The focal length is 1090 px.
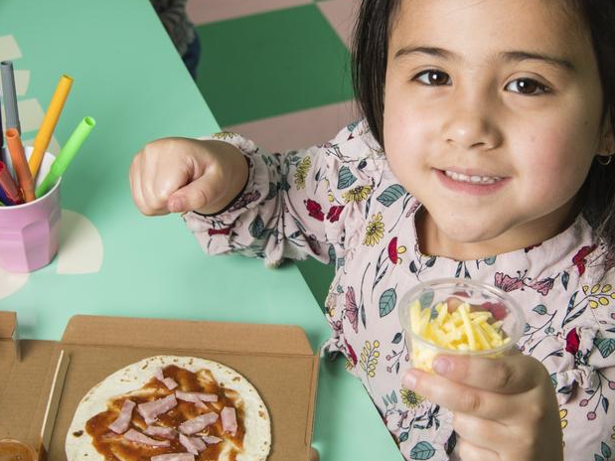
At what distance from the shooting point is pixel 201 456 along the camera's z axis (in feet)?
3.34

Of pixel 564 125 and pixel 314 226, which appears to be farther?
pixel 314 226

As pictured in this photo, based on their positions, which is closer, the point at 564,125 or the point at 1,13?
the point at 564,125

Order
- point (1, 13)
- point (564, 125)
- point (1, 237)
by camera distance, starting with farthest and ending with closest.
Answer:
point (1, 13), point (1, 237), point (564, 125)

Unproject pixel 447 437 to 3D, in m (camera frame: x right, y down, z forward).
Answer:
(0.14, 0.21, 1.10)

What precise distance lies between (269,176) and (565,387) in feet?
1.56

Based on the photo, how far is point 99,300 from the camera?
1.19 meters

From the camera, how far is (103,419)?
3.43 feet

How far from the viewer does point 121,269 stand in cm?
123

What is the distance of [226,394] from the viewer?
1071mm

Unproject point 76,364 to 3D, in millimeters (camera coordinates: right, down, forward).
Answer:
(-234, 136, 1096)

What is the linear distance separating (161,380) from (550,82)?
1.54 feet

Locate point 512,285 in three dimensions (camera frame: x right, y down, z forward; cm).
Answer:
(21, 6, 112)

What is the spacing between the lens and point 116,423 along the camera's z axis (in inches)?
40.9

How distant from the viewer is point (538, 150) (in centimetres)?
97

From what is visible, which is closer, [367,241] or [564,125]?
[564,125]

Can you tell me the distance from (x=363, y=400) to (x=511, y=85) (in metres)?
0.35

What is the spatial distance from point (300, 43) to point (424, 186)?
6.77 feet

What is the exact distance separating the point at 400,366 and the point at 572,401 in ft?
0.77

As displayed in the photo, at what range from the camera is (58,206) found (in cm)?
121

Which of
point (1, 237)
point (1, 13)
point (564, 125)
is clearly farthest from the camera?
point (1, 13)

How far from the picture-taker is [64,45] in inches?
60.2

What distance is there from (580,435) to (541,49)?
1.13 feet
